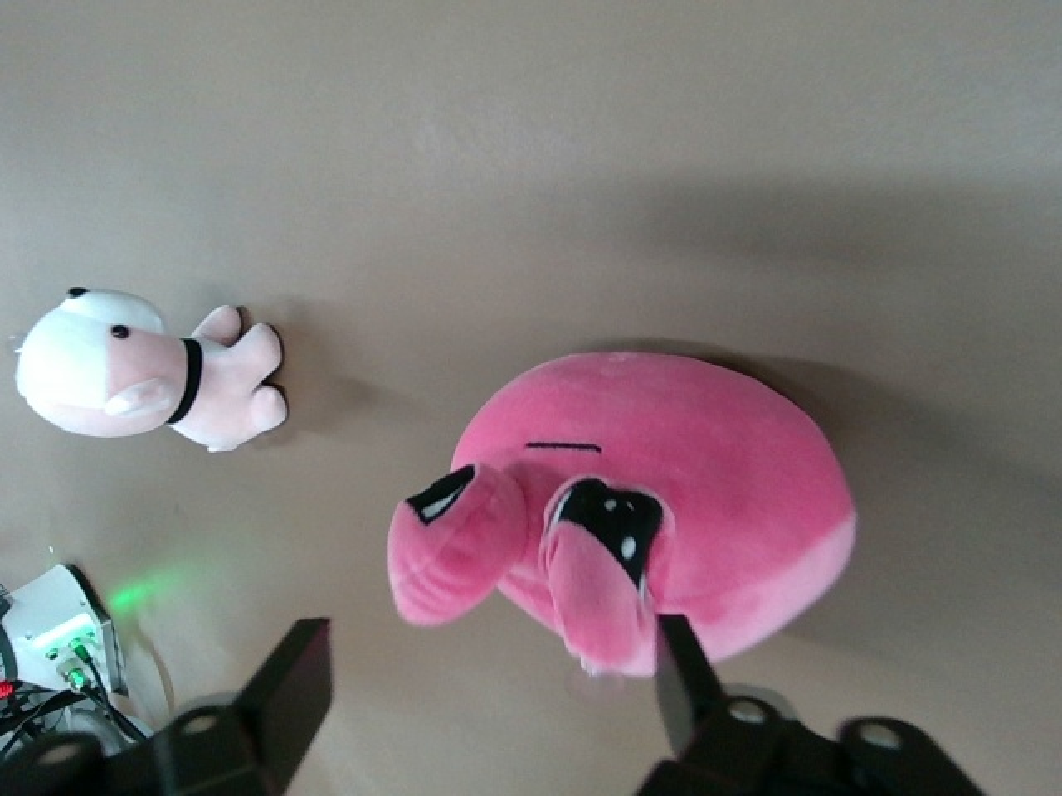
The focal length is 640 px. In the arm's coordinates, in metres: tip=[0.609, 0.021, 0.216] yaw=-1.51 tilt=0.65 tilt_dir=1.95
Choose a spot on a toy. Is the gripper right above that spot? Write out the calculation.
Toy: pixel (664, 514)
Where the gripper would land: (590, 550)
Offset right in the image ≈ 0.011 m
Offset up in the image ≈ 0.002 m
Image right, in the arm's axes = (cos(yaw), sin(yaw)) = (cos(-1.51), sin(-1.51)) = (0.061, -0.998)
Image up, in the arm's axes = (-sin(yaw), cos(yaw)) = (0.998, 0.061)
Move = offset right * image right + offset up * image up = 0.011 * (0.061, -0.998) + 0.002 * (0.998, 0.061) = (0.003, -0.011) m
Target = tip + move = (0.609, 0.021) + (0.003, -0.011) = (0.612, 0.010) m
Length of the move = sqrt(0.003^2 + (-0.011)^2) = 0.011 m
Lined up (within 0.02 m)? 0.011 < 0.02, so yes
